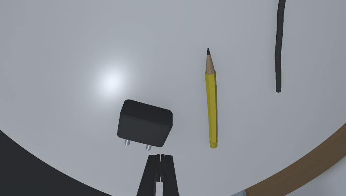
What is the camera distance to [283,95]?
4.74 inches

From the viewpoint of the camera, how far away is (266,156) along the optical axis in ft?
0.568

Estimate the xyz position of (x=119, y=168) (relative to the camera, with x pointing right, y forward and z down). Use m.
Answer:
(-0.064, 0.184, 0.085)

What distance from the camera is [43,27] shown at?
0.086m

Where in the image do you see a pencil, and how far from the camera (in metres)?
(211, 100), 0.115 metres

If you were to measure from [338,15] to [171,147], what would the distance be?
192 millimetres

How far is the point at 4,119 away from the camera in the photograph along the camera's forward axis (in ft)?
0.471

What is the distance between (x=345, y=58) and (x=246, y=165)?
16.5 cm

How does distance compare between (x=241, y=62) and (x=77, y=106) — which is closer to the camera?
(x=241, y=62)

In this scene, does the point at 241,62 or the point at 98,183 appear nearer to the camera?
the point at 241,62

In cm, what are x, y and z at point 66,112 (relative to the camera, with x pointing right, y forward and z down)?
(-9.8, 13.1, 1.3)

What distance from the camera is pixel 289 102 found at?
0.410 feet

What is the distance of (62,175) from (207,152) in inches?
19.02

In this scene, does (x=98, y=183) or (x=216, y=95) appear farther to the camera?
(x=98, y=183)

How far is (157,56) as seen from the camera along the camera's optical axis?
0.338ft

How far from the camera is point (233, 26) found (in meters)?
0.091

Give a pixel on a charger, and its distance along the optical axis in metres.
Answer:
(144, 124), 0.111 metres

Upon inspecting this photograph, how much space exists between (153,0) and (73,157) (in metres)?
0.198

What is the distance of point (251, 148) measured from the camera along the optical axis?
0.161 m
